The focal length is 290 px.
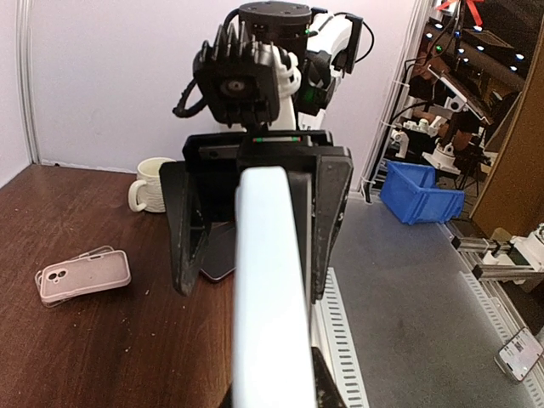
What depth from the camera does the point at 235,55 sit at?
0.108 metres

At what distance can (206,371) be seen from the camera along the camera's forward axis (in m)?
0.314

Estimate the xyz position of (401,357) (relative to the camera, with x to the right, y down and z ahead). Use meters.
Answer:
(0.185, 0.220, 0.371)

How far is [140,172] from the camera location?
0.514 metres

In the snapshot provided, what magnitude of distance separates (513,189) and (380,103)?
2.583m

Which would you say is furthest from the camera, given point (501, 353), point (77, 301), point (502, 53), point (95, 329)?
point (502, 53)

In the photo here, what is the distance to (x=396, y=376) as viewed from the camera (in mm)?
342

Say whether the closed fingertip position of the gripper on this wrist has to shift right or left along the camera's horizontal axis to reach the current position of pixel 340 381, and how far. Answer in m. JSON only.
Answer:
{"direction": "right", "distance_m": 0.079}

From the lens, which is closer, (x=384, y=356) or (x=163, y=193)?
(x=163, y=193)

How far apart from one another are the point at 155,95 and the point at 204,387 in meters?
0.644

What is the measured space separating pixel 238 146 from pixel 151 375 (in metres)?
0.296

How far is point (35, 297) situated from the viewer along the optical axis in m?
0.318

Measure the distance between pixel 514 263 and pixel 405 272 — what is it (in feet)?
1.554

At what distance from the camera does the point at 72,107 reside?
24.11 inches

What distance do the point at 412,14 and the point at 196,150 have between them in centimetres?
67.6

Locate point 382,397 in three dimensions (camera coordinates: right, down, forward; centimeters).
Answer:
(13.8, 24.8, 31.3)

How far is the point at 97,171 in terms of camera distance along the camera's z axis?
649 millimetres

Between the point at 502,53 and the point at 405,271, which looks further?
the point at 502,53

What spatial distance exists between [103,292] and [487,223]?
3296 millimetres

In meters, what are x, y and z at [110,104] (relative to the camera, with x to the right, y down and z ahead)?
(-0.443, -0.285, 0.626)

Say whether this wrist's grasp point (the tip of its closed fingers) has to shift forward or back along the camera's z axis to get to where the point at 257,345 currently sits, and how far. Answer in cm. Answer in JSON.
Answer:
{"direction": "back", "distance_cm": 3.4}

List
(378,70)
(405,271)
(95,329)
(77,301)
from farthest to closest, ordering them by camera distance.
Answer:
(378,70) > (405,271) > (77,301) > (95,329)

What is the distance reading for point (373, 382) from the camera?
332 millimetres

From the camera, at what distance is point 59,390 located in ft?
0.751

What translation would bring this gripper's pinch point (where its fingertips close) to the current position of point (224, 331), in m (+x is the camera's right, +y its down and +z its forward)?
(-0.077, 0.112, 0.276)

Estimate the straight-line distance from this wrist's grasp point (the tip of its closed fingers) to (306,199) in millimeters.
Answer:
89

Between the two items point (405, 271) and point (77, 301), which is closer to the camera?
point (77, 301)
